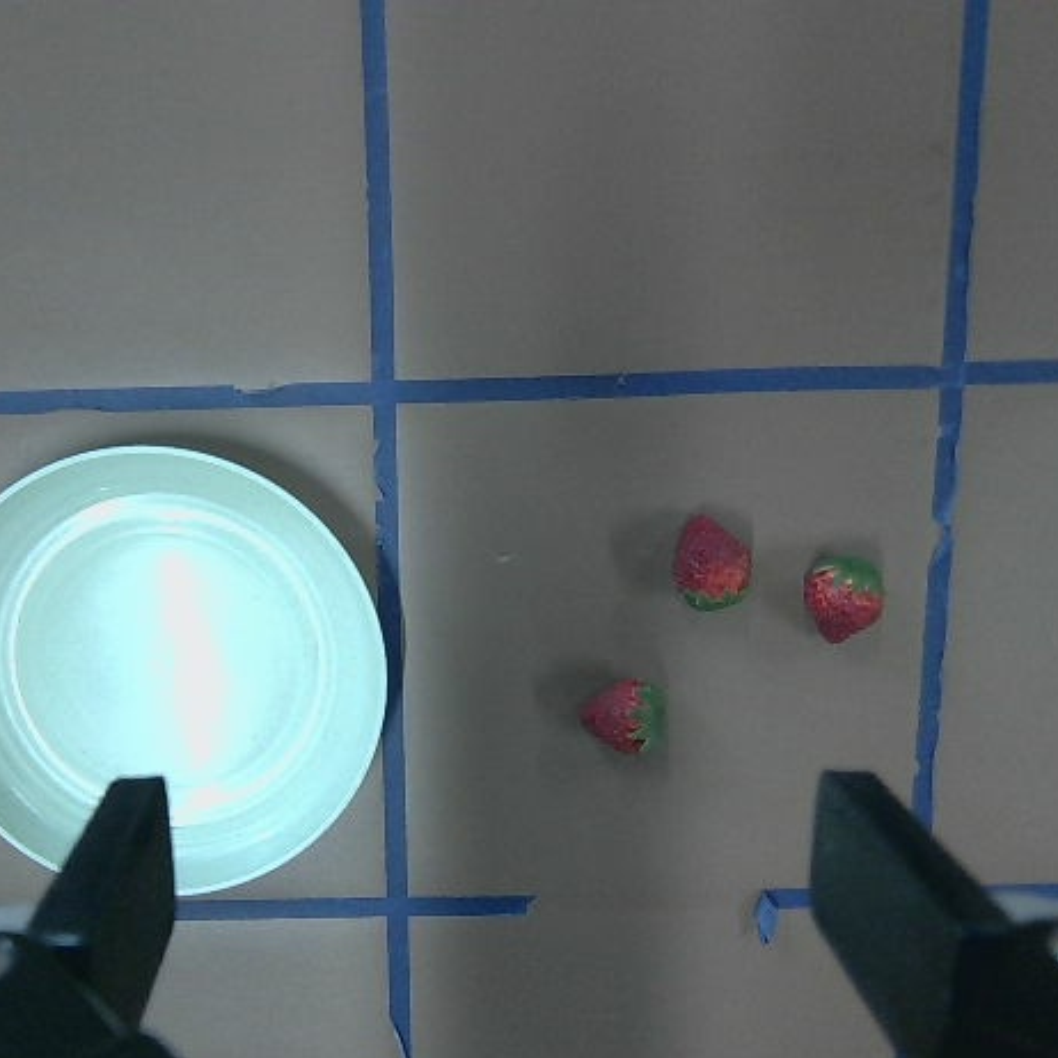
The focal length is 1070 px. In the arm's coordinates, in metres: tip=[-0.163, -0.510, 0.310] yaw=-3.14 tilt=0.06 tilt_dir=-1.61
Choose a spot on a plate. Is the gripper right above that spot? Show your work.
Plate: pixel (143, 612)
Where the gripper would land: (454, 529)
Gap right in the image ≈ -0.135 m
Gap up in the image ≈ -0.034 m
Image right, in the arm's axes = (cos(yaw), sin(yaw)) = (cos(-3.14), sin(-3.14)) = (-1.000, -0.002)
Image up, in the arm's axes = (-sin(yaw), cos(yaw)) = (0.002, -1.000)
Move = gap right × image right + gap up × image up = -0.135 × (-1.000, -0.002) + (-0.034) × (0.002, -1.000) = (0.135, 0.034) m
Target = tip + move = (-0.163, -0.510) + (0.135, 0.034) = (-0.028, -0.476) m
Distance to move = √(0.135² + 0.034²) = 0.139 m
Lined up (within 0.02 m)? 0.139 ≥ 0.02, so no
